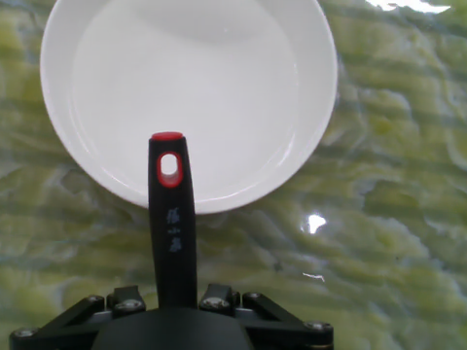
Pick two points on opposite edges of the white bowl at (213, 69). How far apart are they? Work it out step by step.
Actual size ≈ 17.5 cm
Edge pixels: (47, 106), (332, 106)
Size in pixels = 332 - 47 = 285 px
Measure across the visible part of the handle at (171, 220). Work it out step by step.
Actual size ≈ 2.5 cm
Edge pixels: (150, 221), (195, 219)
Size in pixels = √((195 - 150)² + (221 - 219)²) = 45 px
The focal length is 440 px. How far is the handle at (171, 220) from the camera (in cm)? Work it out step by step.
Depth = focal length × actual size / size in pixels = 440 × 2.5 / 45 = 24.4 cm
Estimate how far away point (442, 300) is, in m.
0.356
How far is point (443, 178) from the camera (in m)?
0.364
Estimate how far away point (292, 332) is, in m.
0.130
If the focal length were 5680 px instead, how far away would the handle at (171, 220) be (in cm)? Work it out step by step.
Depth = focal length × actual size / size in pixels = 5680 × 2.5 / 45 = 315.6 cm
